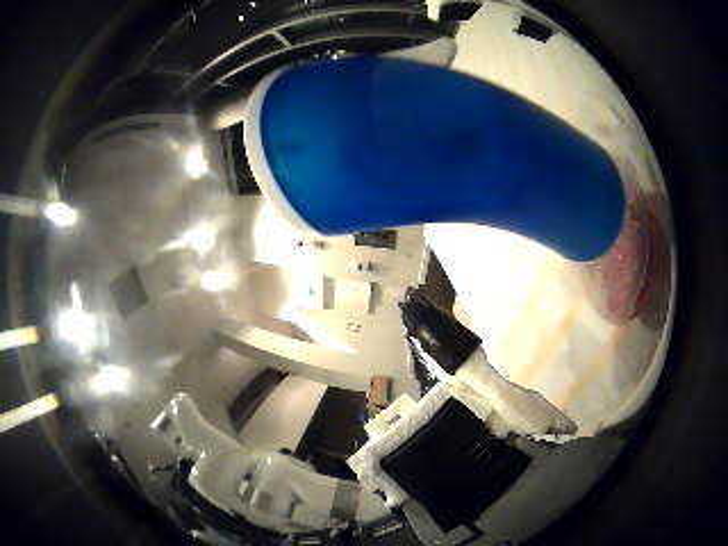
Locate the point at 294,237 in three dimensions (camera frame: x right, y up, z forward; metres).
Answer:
(-1.191, 0.535, 2.878)

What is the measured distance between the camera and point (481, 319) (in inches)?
11.89

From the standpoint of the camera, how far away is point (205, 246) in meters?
2.364

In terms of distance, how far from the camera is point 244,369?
10.005 ft

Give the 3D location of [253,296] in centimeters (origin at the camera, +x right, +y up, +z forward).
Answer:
(-247.8, -64.3, 350.7)

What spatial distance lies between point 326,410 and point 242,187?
4827 mm

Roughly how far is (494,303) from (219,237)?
3802mm

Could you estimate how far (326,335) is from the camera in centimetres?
348.9

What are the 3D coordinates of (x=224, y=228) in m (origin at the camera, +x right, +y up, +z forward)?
(-2.635, 0.757, 2.689)

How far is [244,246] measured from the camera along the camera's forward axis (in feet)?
10.085

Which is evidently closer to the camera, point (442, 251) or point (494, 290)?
point (494, 290)

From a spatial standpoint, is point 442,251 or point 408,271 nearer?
point 442,251

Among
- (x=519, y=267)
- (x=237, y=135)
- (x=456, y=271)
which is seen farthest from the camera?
(x=237, y=135)

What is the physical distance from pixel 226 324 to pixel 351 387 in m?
2.749

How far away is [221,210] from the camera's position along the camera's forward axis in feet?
8.450

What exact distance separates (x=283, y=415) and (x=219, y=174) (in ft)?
15.477

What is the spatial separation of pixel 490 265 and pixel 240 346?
380.8 centimetres

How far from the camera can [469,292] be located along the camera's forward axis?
14.50 inches

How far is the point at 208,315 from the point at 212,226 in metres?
1.628

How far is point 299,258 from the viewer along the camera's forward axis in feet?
9.810

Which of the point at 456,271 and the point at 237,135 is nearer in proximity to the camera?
the point at 456,271

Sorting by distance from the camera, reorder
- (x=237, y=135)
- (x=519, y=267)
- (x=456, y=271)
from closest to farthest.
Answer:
(x=519, y=267) < (x=456, y=271) < (x=237, y=135)

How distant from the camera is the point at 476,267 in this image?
0.355 meters
